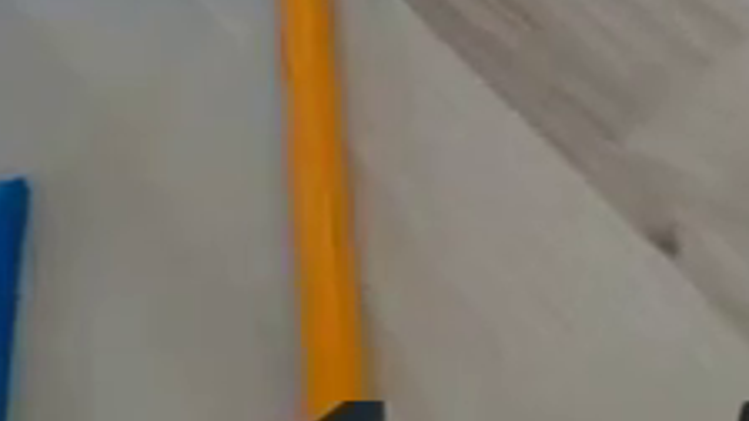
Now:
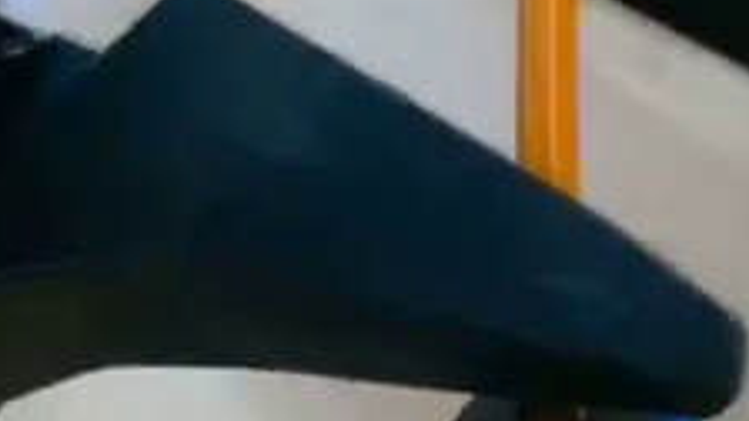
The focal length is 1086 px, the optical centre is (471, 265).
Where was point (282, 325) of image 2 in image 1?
moved
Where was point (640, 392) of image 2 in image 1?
moved
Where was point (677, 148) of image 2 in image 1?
[26, 35]
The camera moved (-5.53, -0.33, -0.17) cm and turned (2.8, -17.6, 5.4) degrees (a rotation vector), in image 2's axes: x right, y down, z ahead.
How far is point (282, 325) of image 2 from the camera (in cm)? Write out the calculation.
Match in image 1: it moved, so can't triangulate
Estimated depth ~ 9.5 cm
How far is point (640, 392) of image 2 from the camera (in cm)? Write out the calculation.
Match in image 1: it moved, so can't triangulate
Estimated depth ~ 9.8 cm
